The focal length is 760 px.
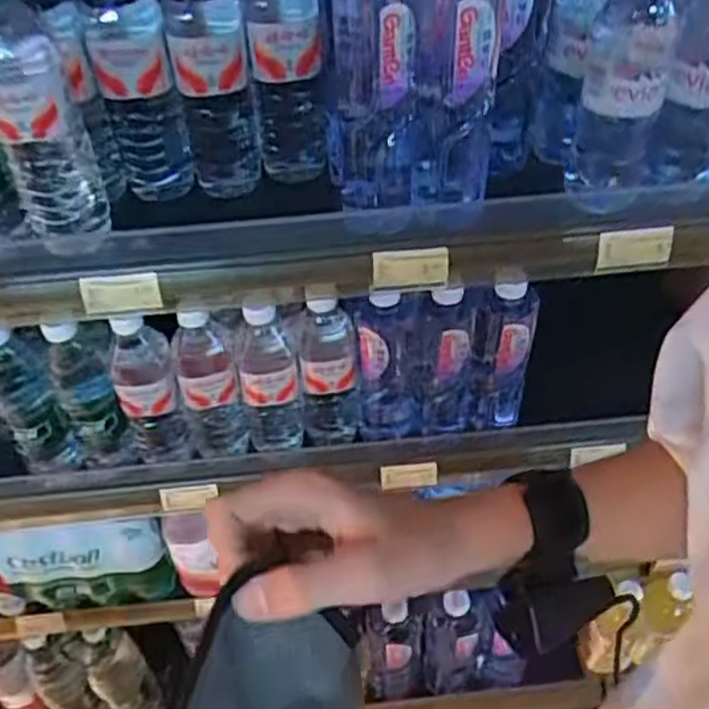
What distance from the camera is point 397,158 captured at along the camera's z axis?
0.631 meters

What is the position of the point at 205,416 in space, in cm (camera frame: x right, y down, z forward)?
(-16.1, 6.7, 82.2)

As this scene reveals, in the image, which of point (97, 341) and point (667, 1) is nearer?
point (667, 1)

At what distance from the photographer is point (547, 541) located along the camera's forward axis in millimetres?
420

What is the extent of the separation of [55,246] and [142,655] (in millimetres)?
849

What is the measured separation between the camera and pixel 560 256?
0.665 m

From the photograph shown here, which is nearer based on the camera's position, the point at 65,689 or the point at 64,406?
the point at 64,406

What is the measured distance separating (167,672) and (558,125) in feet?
3.466

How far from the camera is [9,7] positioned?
53.9 centimetres

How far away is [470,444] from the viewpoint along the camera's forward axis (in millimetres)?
878

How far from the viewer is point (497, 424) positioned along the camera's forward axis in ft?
2.907

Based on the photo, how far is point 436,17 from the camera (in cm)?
53.9

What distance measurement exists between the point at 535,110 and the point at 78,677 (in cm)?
107.8

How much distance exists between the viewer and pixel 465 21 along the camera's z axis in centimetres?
53.4

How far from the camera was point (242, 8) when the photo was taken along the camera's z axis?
0.603m

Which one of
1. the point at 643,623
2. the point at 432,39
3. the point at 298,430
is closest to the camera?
the point at 643,623

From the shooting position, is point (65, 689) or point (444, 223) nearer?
point (444, 223)

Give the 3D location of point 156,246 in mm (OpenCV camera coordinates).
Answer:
(-165, -90, 631)

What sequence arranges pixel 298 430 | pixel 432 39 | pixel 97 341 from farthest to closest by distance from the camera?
1. pixel 298 430
2. pixel 97 341
3. pixel 432 39

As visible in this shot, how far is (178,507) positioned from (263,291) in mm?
338

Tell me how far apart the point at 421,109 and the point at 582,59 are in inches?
6.32

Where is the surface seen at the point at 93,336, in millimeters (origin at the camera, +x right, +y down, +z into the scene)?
(-263, -18, 763)

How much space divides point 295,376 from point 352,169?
0.236 meters
